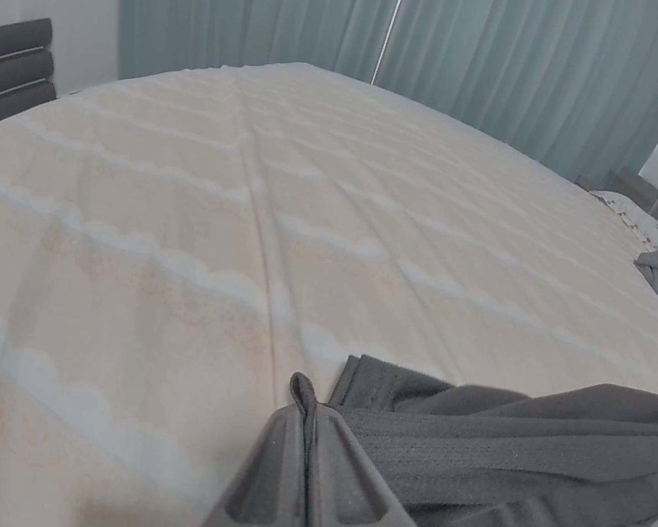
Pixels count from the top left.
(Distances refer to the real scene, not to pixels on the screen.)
How far do you reckon the spot at (x=198, y=142) is from the spot at (x=76, y=66)?
78.8 inches
how far away is the spot at (x=78, y=87) from the spot at (x=523, y=118)
103.1 inches
Who's farther from the camera here, the spot at (x=103, y=208) or the spot at (x=198, y=142)?
the spot at (x=198, y=142)
Farther one, the spot at (x=78, y=87) or the spot at (x=198, y=512)?
the spot at (x=78, y=87)
From the camera, how far is the spot at (x=523, y=118)?
48.9 inches
I'd like the distance from the camera to the spot at (x=76, y=66).
44.9 inches
